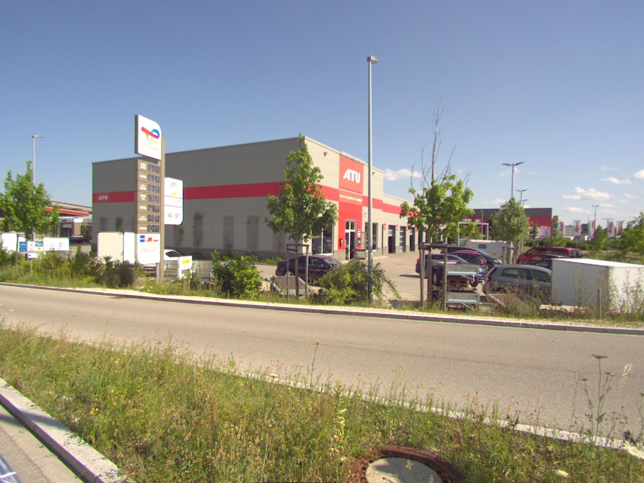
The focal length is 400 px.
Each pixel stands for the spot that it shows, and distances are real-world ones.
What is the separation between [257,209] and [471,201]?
21.1 meters

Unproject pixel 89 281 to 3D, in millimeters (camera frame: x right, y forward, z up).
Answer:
(-8892, 14820, -1503)

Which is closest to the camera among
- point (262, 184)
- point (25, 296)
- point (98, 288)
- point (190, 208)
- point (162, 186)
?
point (25, 296)

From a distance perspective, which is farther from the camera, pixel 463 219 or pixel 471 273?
pixel 471 273

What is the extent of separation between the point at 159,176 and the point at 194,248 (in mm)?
18794

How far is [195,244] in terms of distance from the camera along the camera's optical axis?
109 ft

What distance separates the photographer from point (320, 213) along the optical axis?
12817 millimetres

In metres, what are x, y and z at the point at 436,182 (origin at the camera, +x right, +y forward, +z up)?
(2.97, 10.67, 1.48)

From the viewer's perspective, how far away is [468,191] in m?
11.1

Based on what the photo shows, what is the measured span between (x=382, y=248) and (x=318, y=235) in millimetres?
35459

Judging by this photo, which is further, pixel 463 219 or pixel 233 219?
pixel 233 219

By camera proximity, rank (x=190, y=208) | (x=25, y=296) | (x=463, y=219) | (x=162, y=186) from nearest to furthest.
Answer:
(x=463, y=219)
(x=25, y=296)
(x=162, y=186)
(x=190, y=208)

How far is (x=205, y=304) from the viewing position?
34.1 ft

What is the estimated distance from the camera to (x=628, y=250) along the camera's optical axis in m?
48.8

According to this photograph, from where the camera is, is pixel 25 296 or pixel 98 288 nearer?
pixel 25 296

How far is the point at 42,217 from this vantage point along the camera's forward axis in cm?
1964

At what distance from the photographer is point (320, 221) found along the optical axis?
42.1 feet

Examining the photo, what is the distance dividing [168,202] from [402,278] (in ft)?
46.8

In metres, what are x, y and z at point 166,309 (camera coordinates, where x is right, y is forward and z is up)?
(-3.83, 9.68, -1.64)

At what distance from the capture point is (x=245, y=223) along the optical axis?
30.9 metres

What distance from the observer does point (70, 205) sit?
187 feet

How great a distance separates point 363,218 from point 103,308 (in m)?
30.9

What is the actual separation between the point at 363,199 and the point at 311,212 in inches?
1048
